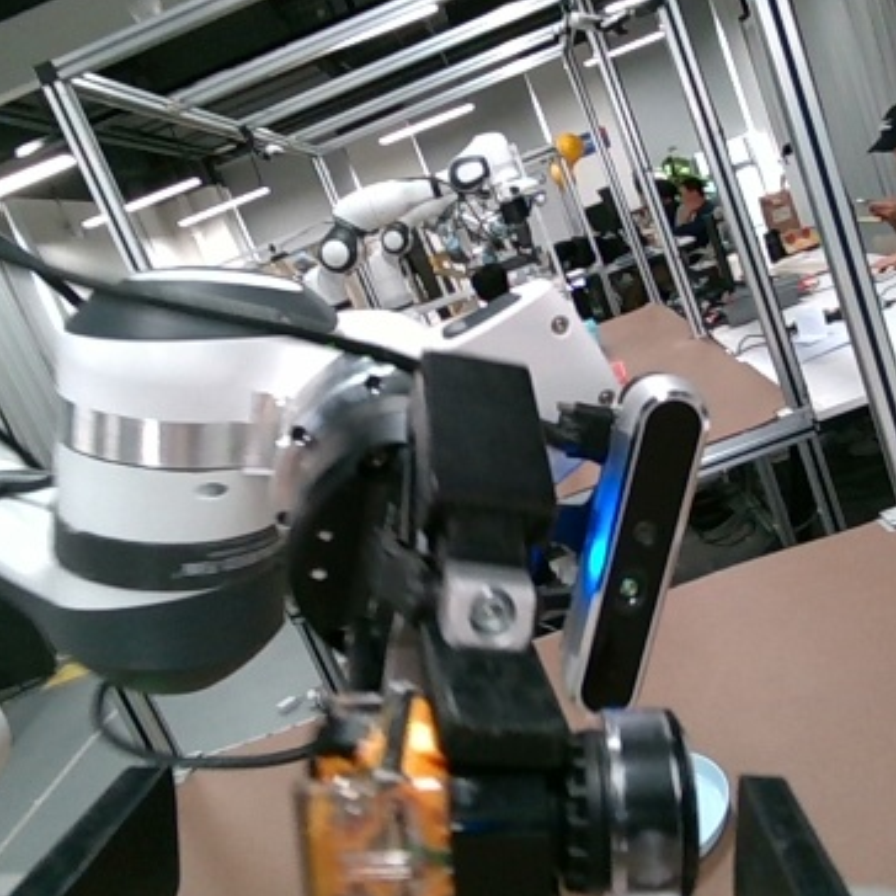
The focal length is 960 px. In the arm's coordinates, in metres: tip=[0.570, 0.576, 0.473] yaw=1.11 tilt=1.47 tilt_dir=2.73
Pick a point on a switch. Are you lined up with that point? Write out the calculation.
Switch: pixel (471, 828)
Where the gripper would land, going straight down: below the image
Offset right in the image ≈ -0.017 m
Offset up in the image ≈ 0.053 m
Image right, in the arm's axes = (cos(yaw), sin(yaw)) = (cos(1.11), sin(1.11)) = (0.445, 0.896)
Image up, in the arm's axes = (-sin(yaw), cos(yaw)) = (-0.896, 0.445)
Move = offset right × image right + offset up × image up = -0.017 × (0.445, 0.896) + 0.053 × (-0.896, 0.445) = (-0.055, 0.008) m
New position = tip + move = (0.570, 0.576) + (-0.055, 0.008) = (0.515, 0.584) m
Length of the move = √((-0.055)² + 0.008²) = 0.056 m
Lined up (within 0.02 m)? 0.056 ≥ 0.02, so no
